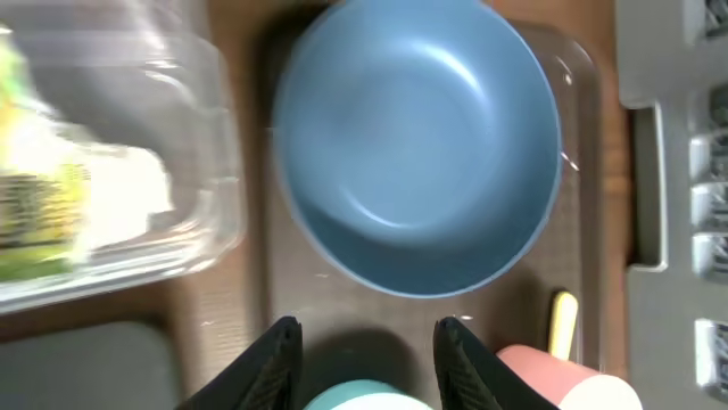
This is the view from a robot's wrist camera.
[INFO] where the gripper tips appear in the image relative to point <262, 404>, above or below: above
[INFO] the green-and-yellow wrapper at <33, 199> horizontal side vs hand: left
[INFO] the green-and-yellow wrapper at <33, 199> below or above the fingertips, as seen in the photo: above
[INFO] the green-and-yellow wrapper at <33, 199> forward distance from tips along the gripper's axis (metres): 0.079
